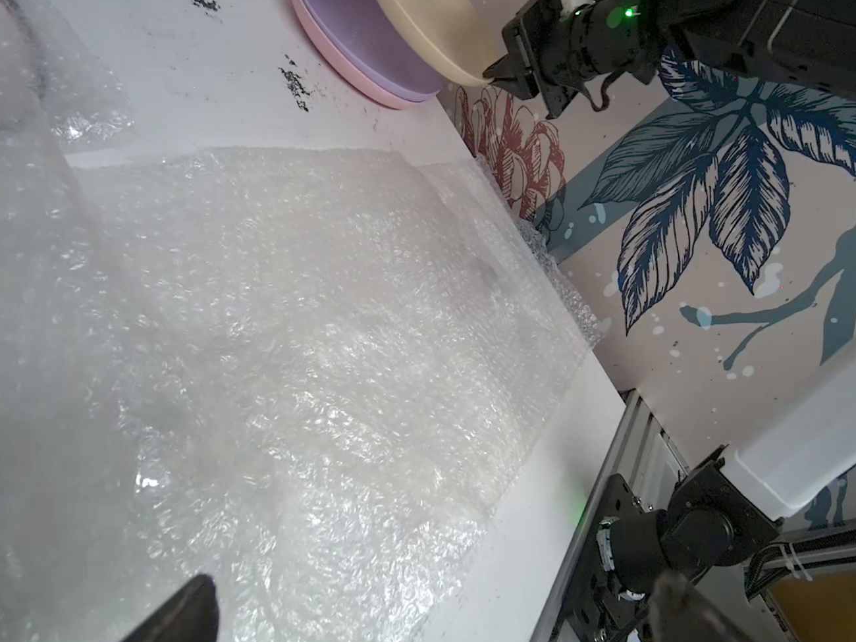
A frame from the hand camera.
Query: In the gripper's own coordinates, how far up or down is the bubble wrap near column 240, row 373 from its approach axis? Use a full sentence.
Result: The TCP, moving up or down in the gripper's own frame to center on the bubble wrap near column 240, row 373, needs to go 4.7 cm down.
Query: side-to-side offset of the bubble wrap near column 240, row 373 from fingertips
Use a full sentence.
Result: To be in line with the bubble wrap near column 240, row 373, the fingertips should slide 11.4 cm left.
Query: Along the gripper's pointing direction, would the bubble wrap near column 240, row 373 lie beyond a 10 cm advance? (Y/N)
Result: Y
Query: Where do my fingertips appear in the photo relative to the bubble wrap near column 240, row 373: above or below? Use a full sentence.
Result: The fingertips appear below the bubble wrap near column 240, row 373 in the photo.
